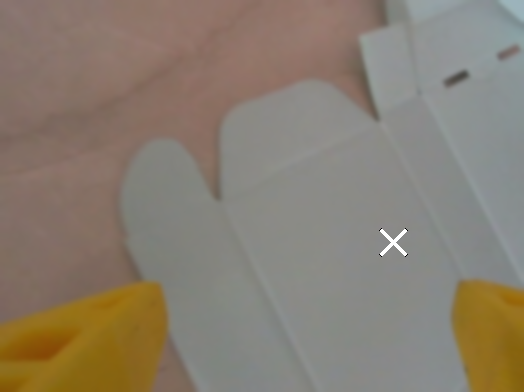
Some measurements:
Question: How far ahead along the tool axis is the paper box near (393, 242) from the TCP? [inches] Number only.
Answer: 4.0

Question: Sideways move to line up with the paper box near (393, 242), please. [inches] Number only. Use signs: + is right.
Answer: 1.8

